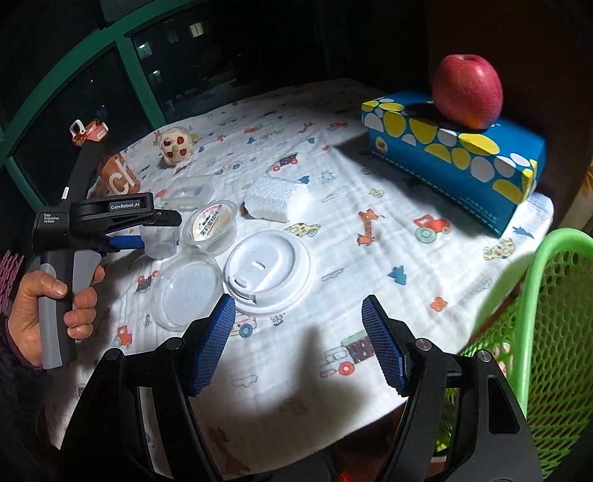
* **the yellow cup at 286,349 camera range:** Yellow cup not found
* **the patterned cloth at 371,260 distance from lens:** 0.202 metres
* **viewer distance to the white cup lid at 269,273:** 0.201 metres
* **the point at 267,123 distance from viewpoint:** 0.480 metres
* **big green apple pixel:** Not found
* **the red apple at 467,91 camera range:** 0.130 metres
